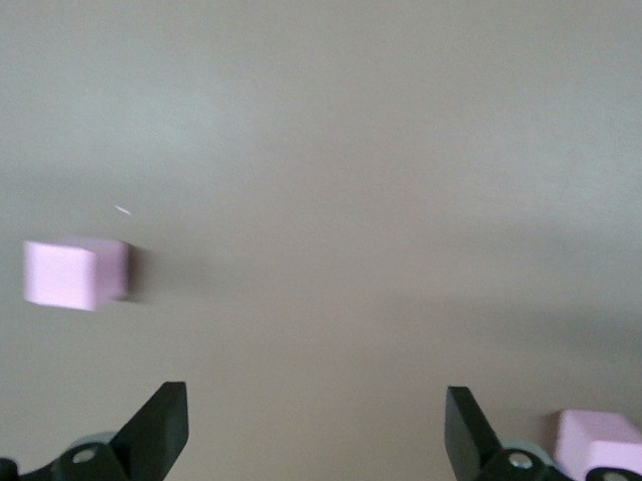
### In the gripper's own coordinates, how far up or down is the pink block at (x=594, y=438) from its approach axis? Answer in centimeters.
It's 15.2 centimeters down in the gripper's frame.

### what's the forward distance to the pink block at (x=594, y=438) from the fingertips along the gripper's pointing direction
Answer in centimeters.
About 24.9 centimeters along the axis.

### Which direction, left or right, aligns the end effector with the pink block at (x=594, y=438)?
Pretty sure it's right.

